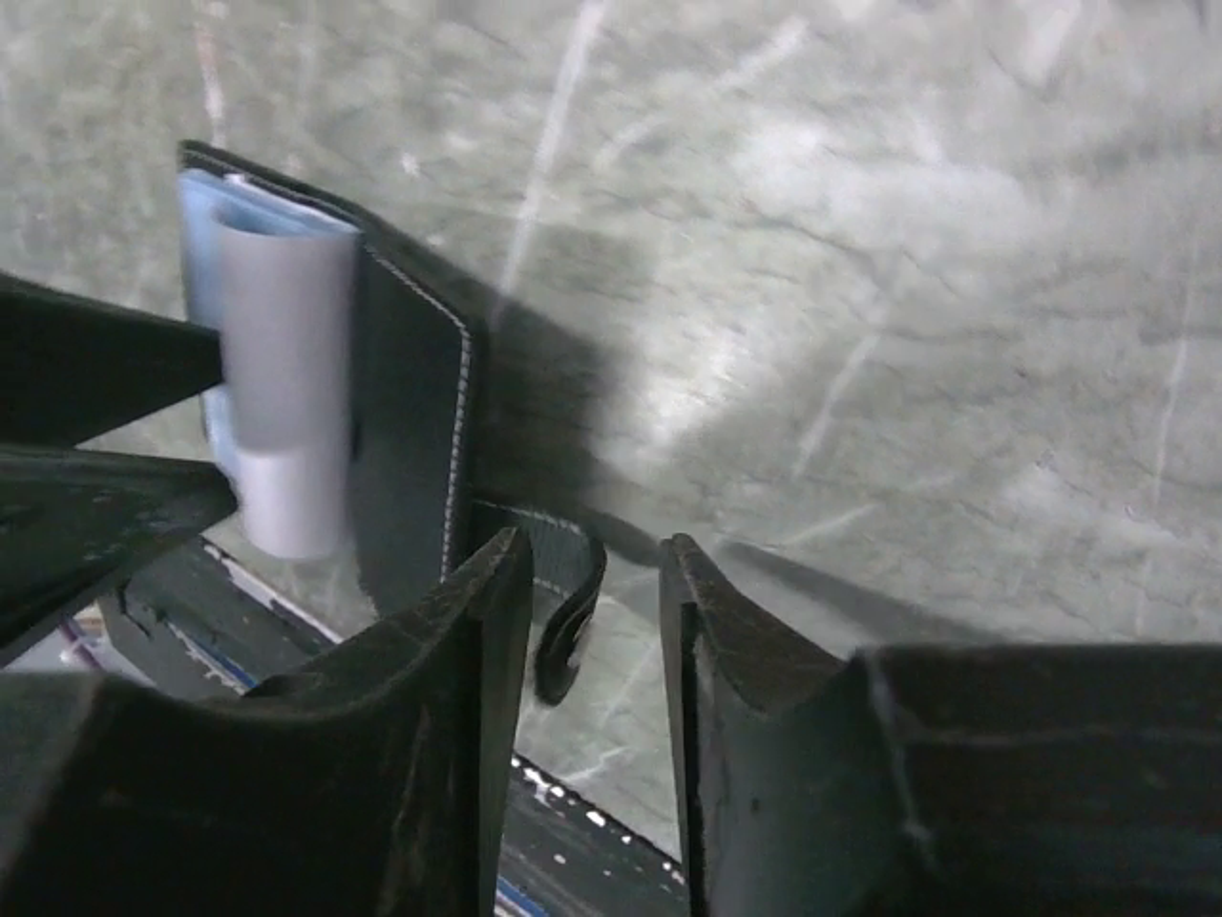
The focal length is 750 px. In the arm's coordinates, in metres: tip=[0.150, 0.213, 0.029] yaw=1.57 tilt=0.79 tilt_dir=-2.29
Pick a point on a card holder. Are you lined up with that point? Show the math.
Card holder: at (417, 514)
Going straight down, the gripper lands at: (661, 505)
Error right in the image ≈ -0.049 m
Error up in the image ≈ -0.007 m
Image right, in the arm's axes = (cos(yaw), sin(yaw)) = (cos(1.57), sin(1.57)) = (0.001, 1.000)
Image up, in the arm's axes = (-sin(yaw), cos(yaw)) = (-1.000, 0.001)
Move = error right · image right + error up · image up = -0.049 · (0.001, 1.000) + (-0.007) · (-1.000, 0.001) = (0.007, -0.049) m
Target = tip + move = (0.150, 0.213) + (0.007, -0.049) = (0.157, 0.164) m
Distance to move = √(0.007² + (-0.049)²) = 0.049 m
Lined up (within 0.02 m)? 0.049 ≥ 0.02, so no
